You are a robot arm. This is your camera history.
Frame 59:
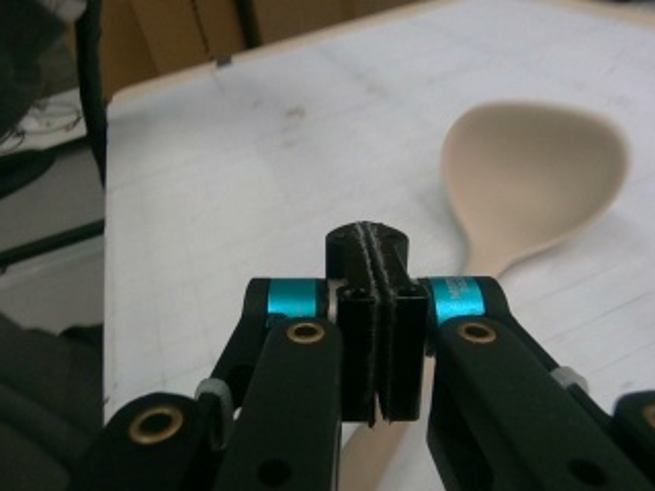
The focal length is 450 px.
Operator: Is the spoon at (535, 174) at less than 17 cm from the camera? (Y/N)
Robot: N.
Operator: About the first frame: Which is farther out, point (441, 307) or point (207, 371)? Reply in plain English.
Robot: Farther: point (207, 371)
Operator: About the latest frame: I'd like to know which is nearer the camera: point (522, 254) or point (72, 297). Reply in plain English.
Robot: It looks like point (522, 254) is nearer.
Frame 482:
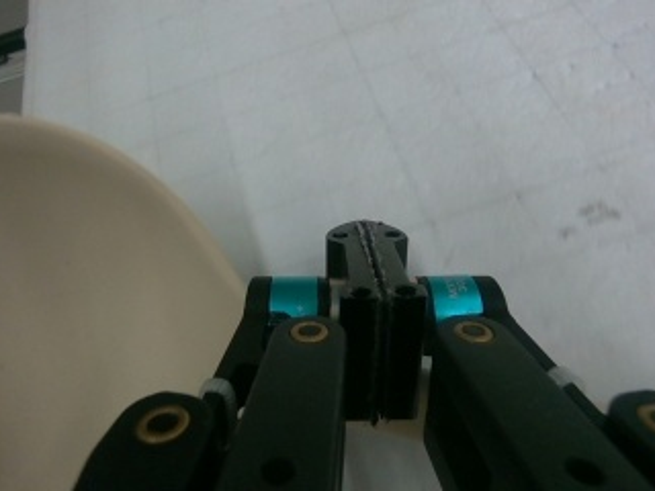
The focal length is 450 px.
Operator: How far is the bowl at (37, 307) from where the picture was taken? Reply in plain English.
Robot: About 10.4 cm.
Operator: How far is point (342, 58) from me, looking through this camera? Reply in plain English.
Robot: It's roughly 15.0 cm from the lens.
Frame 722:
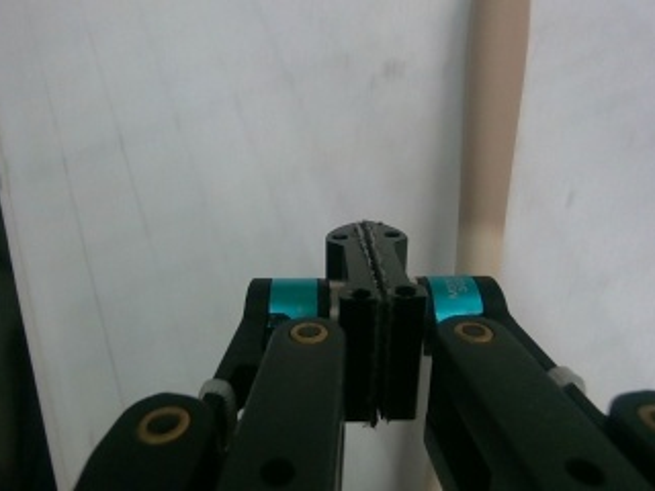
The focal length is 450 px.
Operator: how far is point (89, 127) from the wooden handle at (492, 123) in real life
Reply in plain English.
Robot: 15.9 cm or so.
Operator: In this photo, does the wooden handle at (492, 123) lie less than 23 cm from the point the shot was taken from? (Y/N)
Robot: Y.
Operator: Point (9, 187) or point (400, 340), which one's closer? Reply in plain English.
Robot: Point (400, 340) is closer.
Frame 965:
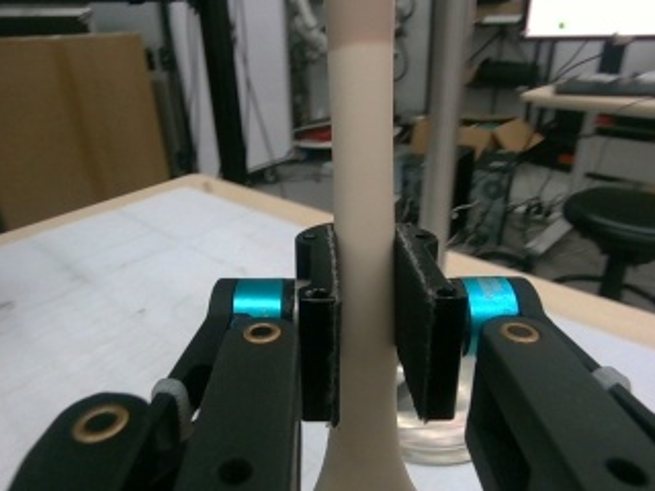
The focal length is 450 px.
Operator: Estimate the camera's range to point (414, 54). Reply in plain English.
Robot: Somewhere near 343.0 cm.
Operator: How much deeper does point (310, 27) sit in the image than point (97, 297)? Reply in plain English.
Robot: It's 233.1 cm deeper.
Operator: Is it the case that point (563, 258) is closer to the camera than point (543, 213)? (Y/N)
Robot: Y.
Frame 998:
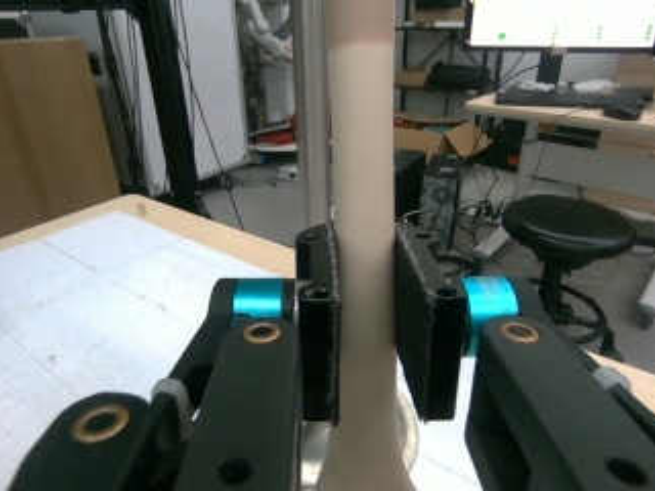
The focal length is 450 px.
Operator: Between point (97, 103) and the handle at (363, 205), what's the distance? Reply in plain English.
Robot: About 223.9 cm.
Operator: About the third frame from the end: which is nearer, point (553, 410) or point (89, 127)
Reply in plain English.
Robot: Point (553, 410) sits closer.
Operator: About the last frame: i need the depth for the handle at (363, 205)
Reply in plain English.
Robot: About 9.5 cm.
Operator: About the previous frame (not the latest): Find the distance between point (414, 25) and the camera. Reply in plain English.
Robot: Depth: 335.6 cm.
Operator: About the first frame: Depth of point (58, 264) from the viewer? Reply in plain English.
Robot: 132.0 cm.
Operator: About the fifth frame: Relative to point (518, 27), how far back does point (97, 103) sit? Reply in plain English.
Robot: It's 32.2 cm deeper.
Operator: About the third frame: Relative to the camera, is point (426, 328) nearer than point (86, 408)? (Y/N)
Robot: Y.
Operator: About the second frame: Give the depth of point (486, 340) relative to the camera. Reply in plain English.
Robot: Approximately 6.5 cm.
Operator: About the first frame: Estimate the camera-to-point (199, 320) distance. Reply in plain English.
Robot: Close to 22.5 cm.
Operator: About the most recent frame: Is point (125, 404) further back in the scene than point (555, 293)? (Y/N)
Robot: N.
